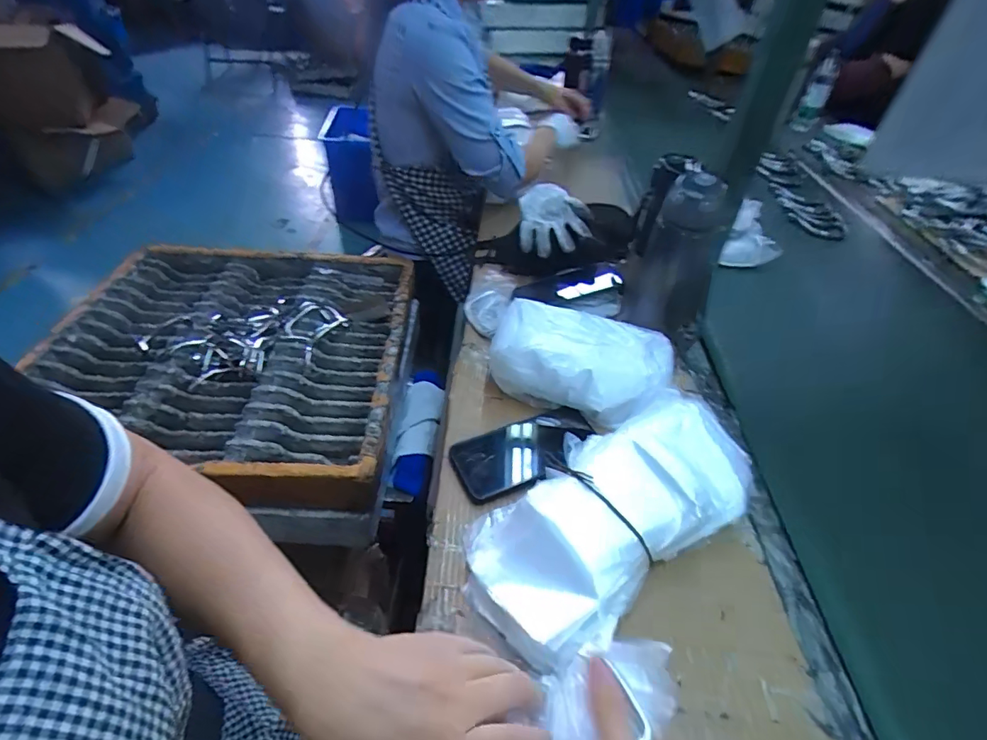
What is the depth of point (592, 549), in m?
0.430
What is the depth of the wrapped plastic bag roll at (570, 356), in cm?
61.5
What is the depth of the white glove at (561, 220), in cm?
83.2
